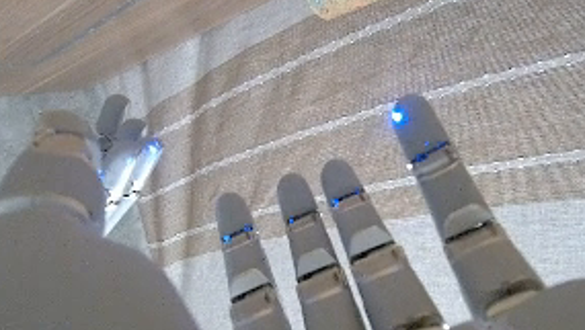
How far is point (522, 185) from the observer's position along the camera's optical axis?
2.141 ft

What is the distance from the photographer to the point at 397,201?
29.39 inches

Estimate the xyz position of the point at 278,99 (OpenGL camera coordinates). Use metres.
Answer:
(-0.029, 0.101, -0.831)

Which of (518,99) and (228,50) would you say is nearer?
(518,99)

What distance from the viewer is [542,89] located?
2.056 ft

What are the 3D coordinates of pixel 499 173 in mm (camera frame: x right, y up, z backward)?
(285, -15, -665)

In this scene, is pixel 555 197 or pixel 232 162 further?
pixel 232 162

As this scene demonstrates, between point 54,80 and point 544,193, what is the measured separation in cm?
85.9

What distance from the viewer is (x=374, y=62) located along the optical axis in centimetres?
73.4

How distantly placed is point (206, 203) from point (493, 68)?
57.6 cm

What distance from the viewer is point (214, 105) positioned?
0.90m

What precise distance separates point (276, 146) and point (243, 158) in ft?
0.26

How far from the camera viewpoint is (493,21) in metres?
0.65

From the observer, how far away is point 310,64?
790 mm

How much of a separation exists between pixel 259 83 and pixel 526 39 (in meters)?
0.41

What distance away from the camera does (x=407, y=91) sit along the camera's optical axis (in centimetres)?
71.5

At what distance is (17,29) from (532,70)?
2.160ft

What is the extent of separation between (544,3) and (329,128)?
1.060ft

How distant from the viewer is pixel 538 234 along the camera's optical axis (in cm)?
65.0

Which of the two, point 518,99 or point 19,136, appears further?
point 19,136

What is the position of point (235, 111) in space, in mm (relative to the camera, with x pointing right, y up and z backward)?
(-112, 88, -882)
